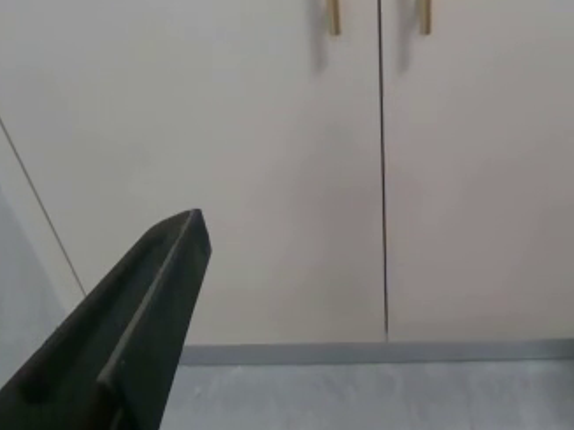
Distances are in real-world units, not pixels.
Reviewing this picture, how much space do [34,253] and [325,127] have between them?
16.31 inches

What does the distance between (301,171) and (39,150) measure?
0.287 meters

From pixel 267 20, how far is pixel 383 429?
1.962ft

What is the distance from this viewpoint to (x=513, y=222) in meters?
0.669

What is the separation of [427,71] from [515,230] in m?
0.241

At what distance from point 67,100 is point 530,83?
479mm

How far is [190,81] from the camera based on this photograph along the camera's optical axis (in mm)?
611

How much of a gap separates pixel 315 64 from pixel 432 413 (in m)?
0.561

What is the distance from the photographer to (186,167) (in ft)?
2.222

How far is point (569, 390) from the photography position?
2.731ft

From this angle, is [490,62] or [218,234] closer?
[490,62]

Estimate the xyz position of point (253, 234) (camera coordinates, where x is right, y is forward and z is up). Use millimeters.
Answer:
(-38, 728, -25)

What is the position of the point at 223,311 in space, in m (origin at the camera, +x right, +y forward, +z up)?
(-0.085, 0.820, -0.136)

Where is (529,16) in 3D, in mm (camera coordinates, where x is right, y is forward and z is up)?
(229, 521, 188)

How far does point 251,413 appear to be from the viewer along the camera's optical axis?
0.894 m

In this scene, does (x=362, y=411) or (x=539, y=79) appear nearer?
(x=539, y=79)

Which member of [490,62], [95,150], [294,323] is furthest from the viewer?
[294,323]

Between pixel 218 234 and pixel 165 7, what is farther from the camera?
pixel 218 234

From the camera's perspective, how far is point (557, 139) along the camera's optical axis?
1.947 ft

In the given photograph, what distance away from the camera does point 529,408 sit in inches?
32.37

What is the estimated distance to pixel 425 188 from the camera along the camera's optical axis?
657 mm

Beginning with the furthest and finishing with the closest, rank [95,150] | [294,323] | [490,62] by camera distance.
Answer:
1. [294,323]
2. [95,150]
3. [490,62]

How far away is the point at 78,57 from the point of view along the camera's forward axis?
24.05 inches
